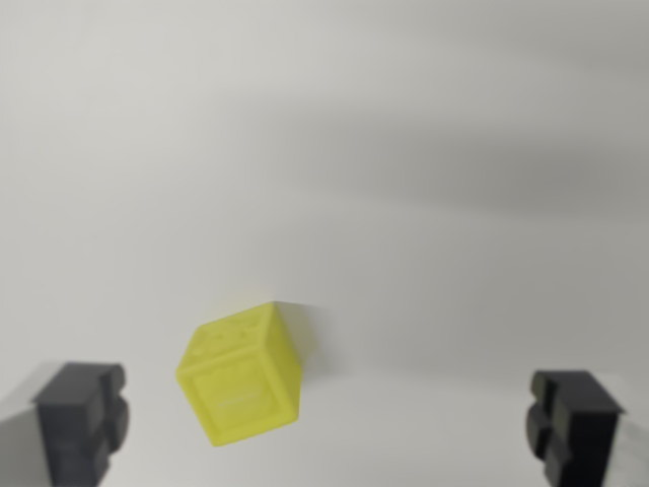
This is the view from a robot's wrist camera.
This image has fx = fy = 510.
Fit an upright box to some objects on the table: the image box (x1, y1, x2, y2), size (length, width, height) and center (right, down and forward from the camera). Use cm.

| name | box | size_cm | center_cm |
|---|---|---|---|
| yellow cube | [176, 302, 301, 445] | [5.8, 5.7, 5.2] | [-4.8, 7.7, 31.7] |

